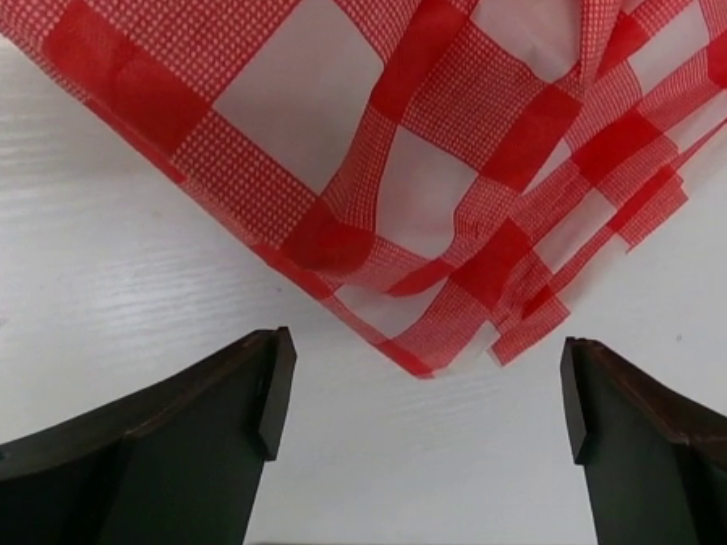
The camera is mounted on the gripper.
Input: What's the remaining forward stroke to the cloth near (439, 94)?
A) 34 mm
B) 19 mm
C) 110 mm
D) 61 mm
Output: D)
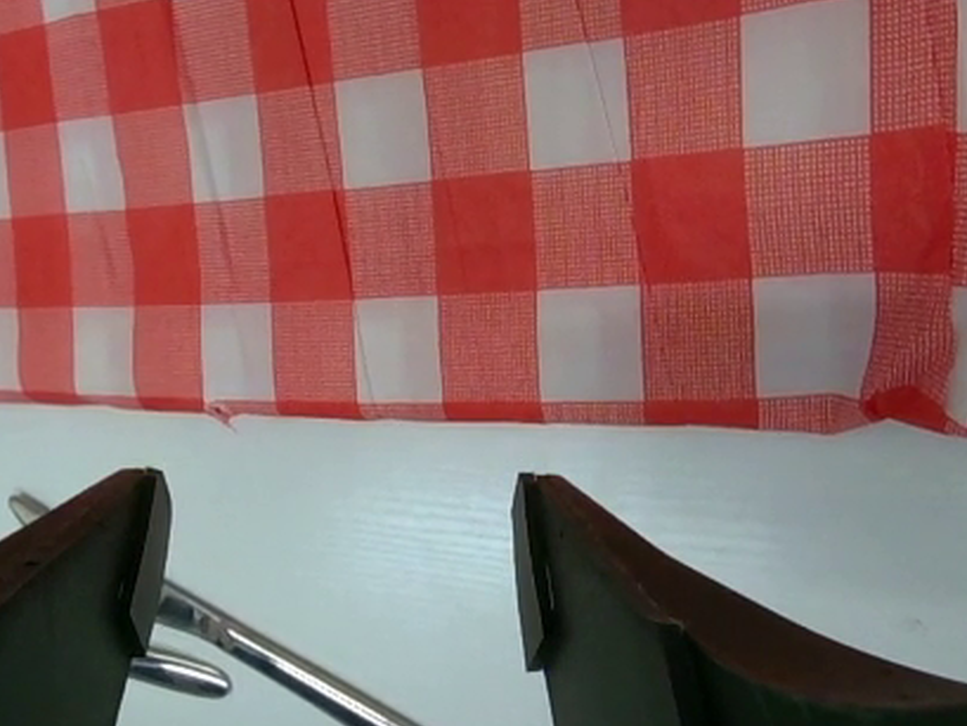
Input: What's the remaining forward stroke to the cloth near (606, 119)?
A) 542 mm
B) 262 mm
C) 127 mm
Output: C)
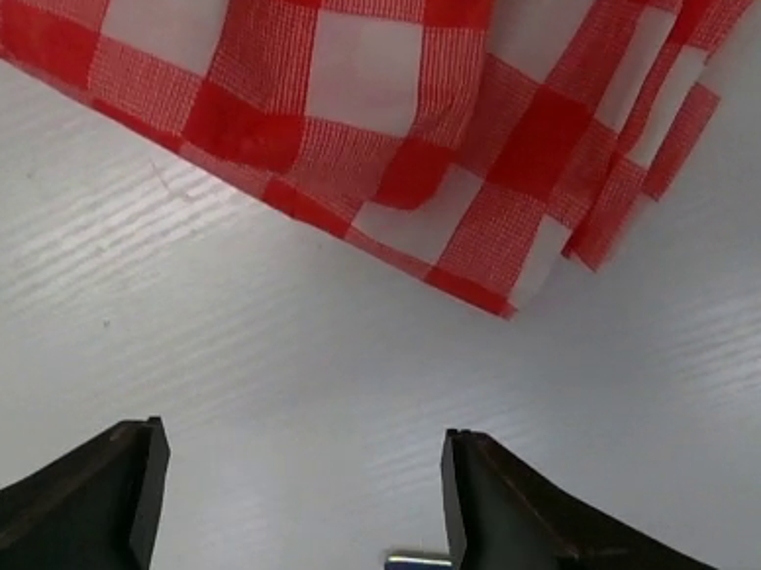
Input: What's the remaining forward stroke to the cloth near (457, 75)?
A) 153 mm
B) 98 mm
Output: B)
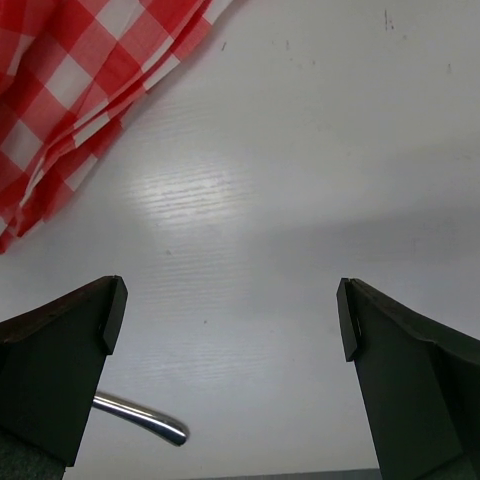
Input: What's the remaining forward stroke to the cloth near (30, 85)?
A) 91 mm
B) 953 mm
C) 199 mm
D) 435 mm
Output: C)
